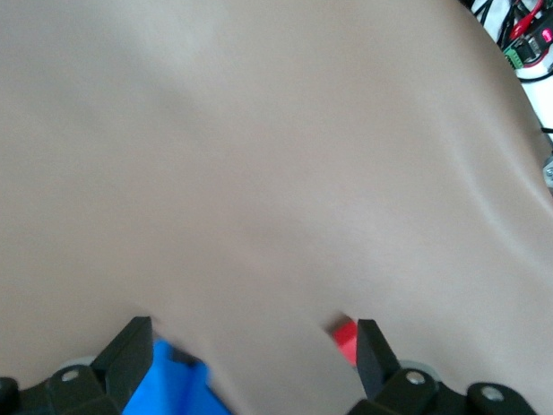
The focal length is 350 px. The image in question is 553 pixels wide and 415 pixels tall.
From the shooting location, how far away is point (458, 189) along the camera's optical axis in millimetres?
444

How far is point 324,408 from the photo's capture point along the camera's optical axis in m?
0.499

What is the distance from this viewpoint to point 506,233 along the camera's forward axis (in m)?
0.458

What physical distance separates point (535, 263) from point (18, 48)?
2.290ft

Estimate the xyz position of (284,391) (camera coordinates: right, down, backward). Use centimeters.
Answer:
(1.1, 26.2, -49.1)

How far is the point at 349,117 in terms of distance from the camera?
421 mm

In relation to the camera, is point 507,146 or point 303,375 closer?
point 507,146

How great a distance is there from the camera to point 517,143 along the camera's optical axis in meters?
0.435

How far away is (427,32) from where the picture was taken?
0.405 meters

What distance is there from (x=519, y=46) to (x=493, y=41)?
0.090ft

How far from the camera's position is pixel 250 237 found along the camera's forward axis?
1.462ft

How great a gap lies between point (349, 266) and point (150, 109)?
31.8 cm

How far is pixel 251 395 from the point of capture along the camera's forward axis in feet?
1.606

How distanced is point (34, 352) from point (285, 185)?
405 millimetres

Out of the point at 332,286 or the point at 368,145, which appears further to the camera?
the point at 332,286

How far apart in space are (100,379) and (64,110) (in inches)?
15.38

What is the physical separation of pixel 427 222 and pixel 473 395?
385 millimetres

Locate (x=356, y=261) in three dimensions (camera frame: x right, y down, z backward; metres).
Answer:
(0.105, 0.071, -0.458)

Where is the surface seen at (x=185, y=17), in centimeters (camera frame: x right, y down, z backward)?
(-10.4, -21.5, -39.2)

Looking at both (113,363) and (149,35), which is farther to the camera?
(149,35)

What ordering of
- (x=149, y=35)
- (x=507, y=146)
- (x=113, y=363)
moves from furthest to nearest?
(x=507, y=146) > (x=149, y=35) > (x=113, y=363)

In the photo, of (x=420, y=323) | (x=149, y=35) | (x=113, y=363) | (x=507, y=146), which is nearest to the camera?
(x=113, y=363)

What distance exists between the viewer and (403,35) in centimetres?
40.4
